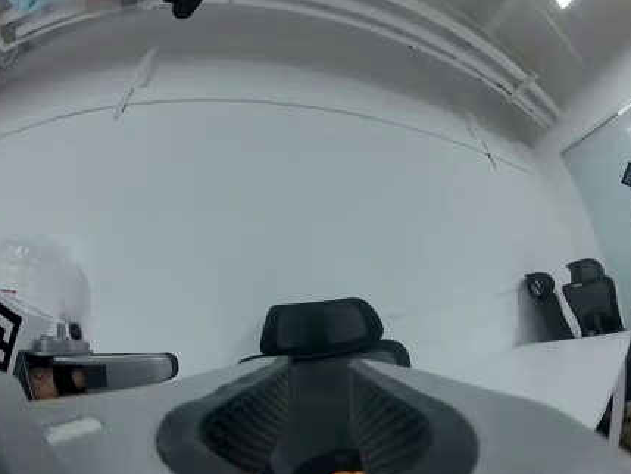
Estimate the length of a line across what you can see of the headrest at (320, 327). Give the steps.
Physical size ≈ 16.5 cm
Edge pixels: (318, 302), (323, 355)
Size in the image = √((323 - 318)² + (355 - 302)²) = 53 px
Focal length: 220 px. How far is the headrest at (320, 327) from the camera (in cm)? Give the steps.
Distance from the camera = focal length · physical size / size in the image = 220 · 16.5 / 53 = 68.5 cm
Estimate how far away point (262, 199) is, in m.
0.847
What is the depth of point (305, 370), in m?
0.588
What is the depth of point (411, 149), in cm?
120.3
